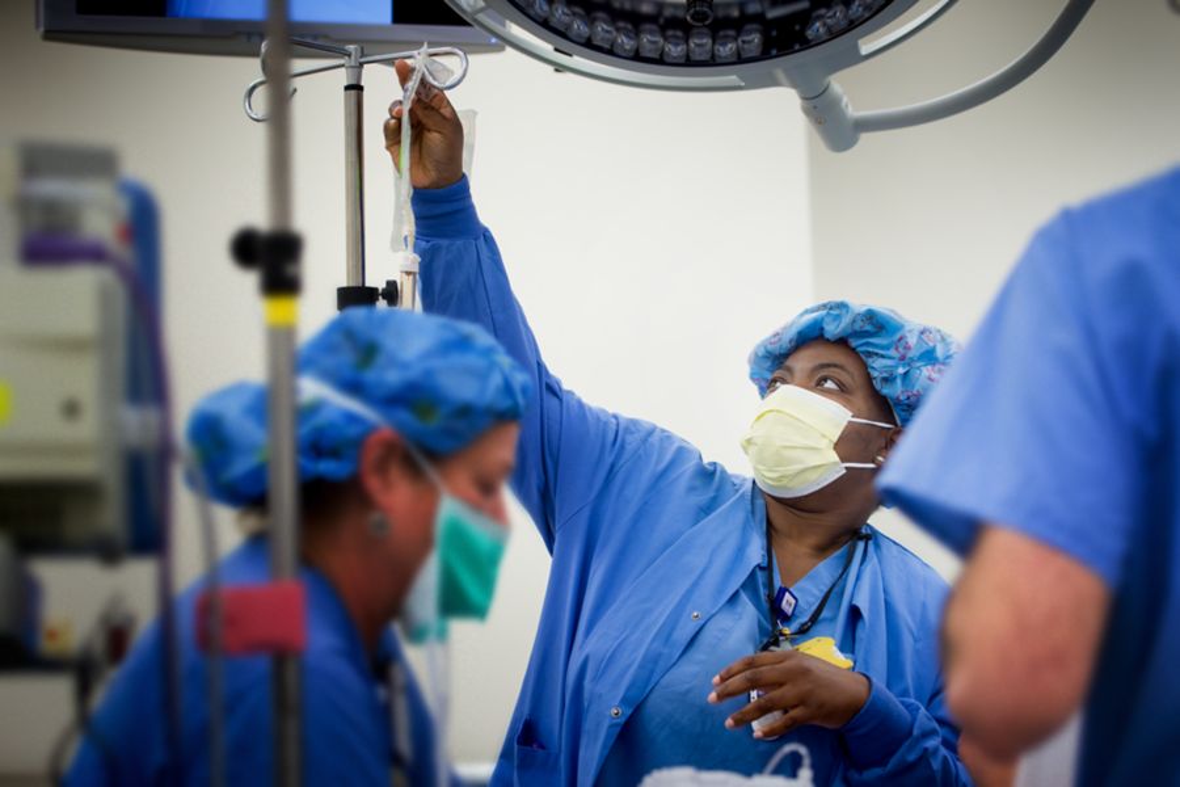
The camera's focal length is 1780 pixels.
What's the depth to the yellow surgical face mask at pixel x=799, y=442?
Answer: It's 238.3 centimetres away.
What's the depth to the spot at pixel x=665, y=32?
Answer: It's 193.3 centimetres away.
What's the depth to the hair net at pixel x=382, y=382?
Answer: It's 164.5 centimetres away.
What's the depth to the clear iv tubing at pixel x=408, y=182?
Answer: It's 214.6 centimetres away.
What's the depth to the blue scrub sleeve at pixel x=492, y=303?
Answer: It's 225.0 centimetres away.
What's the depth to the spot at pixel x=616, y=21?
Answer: It's 192.4 centimetres away.
